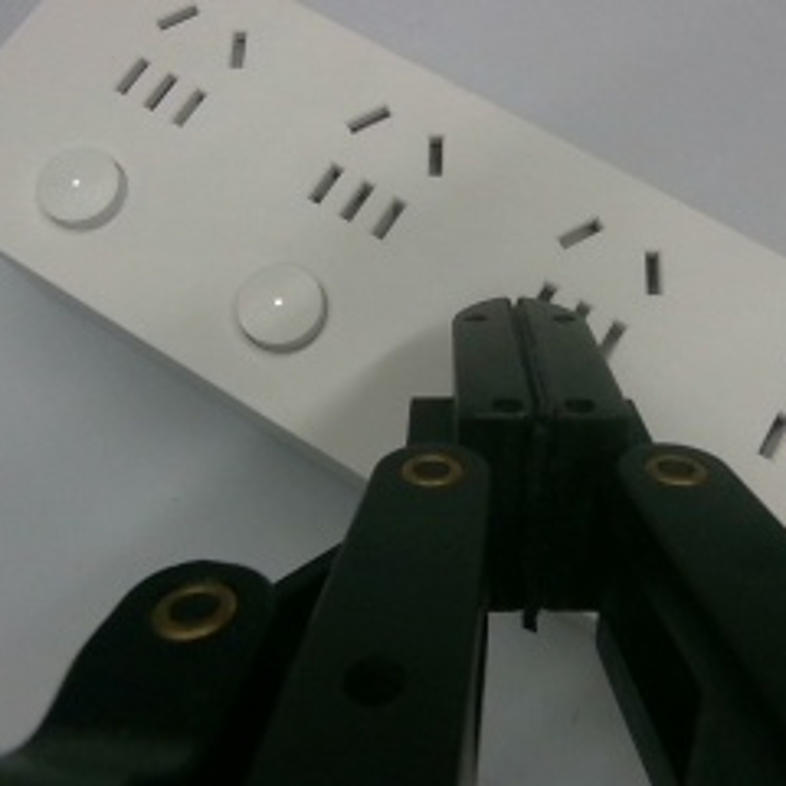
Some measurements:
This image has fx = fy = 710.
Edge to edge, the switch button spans 0.6 inches.
